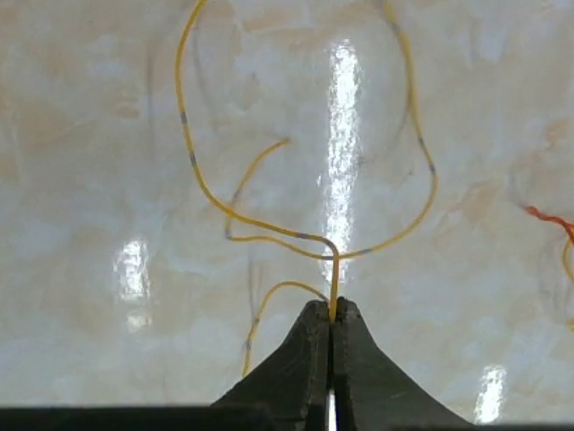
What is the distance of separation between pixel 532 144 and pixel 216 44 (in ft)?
0.480

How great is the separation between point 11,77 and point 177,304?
0.320 ft

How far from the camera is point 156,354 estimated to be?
8.80 inches

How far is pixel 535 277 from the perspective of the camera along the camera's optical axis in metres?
0.266

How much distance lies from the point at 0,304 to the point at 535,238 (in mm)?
232

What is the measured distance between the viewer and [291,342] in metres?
0.109

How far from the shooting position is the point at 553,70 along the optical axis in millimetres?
233

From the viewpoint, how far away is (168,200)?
20.6 centimetres

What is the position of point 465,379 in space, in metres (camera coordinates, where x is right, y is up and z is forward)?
(0.093, -0.086, 0.274)

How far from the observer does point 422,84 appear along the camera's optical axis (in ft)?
0.719

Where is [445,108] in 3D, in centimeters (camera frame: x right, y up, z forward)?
(6.6, 4.4, 22.5)

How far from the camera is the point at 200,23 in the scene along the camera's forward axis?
0.627 feet

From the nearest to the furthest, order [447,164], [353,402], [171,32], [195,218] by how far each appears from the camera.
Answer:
[353,402] → [171,32] → [195,218] → [447,164]

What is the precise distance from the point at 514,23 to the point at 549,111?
0.044 meters

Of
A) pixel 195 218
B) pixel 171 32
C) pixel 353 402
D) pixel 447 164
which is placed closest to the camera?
pixel 353 402

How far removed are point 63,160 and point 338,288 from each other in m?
0.119

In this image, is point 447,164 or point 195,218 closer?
point 195,218

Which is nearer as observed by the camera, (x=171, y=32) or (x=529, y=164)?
(x=171, y=32)

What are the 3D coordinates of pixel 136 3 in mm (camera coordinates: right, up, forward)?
(-48, 69, 184)

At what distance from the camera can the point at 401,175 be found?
0.229 metres

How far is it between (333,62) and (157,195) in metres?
0.082

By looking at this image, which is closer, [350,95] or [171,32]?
[171,32]

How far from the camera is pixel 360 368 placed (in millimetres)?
93
